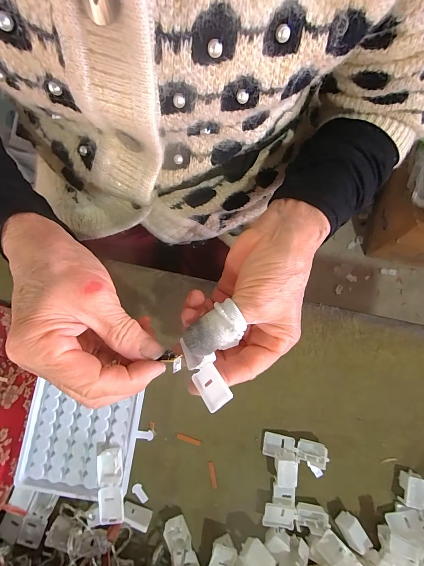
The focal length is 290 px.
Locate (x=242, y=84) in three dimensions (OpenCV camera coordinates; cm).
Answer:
(1.8, -11.9, 17.3)

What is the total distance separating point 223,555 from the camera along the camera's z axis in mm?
239

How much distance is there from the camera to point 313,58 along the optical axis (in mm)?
169

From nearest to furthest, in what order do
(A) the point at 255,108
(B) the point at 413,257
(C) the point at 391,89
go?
(A) the point at 255,108
(C) the point at 391,89
(B) the point at 413,257

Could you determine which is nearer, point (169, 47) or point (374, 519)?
point (169, 47)

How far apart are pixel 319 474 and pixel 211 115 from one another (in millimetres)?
313

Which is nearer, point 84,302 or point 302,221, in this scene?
point 84,302

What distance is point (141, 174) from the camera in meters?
0.229

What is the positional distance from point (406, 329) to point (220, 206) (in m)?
0.225

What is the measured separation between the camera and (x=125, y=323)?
181 millimetres

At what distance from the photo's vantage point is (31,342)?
0.494ft

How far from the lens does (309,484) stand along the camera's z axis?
26.8 cm

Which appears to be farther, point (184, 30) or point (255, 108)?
point (255, 108)

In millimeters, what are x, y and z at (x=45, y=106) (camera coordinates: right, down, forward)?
(-111, -117, 192)

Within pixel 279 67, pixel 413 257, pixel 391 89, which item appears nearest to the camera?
pixel 279 67

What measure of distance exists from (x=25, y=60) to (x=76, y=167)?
0.089 metres

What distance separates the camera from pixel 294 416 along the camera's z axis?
0.898ft

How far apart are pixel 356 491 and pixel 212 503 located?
0.435 feet

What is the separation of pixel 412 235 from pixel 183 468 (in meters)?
0.808

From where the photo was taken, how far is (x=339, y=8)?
0.149 metres

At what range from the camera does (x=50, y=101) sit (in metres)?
0.187

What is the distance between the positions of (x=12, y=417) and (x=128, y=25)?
30.4cm

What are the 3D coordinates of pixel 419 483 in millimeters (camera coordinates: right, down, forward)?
(184, 178, 255)
